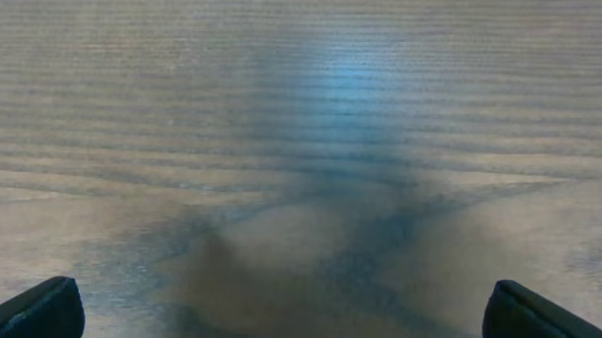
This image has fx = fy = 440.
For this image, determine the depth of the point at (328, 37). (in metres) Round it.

0.22 m

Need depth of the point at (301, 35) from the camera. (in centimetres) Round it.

22 cm

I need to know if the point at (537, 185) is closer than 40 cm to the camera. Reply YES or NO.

YES

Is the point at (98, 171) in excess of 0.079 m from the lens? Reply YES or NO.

YES

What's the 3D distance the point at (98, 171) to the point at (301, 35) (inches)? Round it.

5 in

